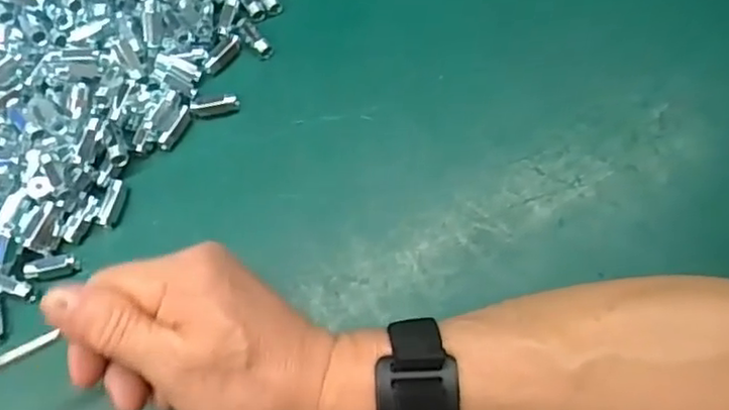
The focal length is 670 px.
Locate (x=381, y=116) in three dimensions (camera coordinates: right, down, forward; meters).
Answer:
(0.010, -0.053, 0.403)

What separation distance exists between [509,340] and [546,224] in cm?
10.2

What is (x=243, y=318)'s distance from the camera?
0.284 meters

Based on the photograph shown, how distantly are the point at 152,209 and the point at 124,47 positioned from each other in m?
0.101

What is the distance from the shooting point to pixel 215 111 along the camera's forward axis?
1.326 feet

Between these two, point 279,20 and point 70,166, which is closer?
point 70,166

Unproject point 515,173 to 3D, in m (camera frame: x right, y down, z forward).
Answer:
(0.087, -0.018, 0.384)

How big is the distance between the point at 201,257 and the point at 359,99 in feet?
0.528

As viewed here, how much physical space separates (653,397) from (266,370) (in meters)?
0.161

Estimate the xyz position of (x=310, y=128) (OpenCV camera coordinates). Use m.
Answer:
(-0.033, -0.046, 0.403)

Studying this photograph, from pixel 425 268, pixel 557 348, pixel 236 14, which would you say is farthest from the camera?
pixel 236 14

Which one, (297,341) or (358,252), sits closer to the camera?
(297,341)

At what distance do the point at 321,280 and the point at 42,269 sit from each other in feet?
0.505

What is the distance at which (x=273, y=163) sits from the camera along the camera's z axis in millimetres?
397

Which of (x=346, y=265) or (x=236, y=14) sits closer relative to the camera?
(x=346, y=265)

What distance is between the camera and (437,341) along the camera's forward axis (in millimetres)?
291

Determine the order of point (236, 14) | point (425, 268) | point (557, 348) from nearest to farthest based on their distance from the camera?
1. point (557, 348)
2. point (425, 268)
3. point (236, 14)

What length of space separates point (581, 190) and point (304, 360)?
0.188 meters

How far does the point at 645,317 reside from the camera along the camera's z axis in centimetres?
28.3

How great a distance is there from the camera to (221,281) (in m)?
0.288

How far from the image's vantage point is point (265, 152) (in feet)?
1.310

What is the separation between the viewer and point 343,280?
36.8 centimetres

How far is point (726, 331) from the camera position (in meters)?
0.272
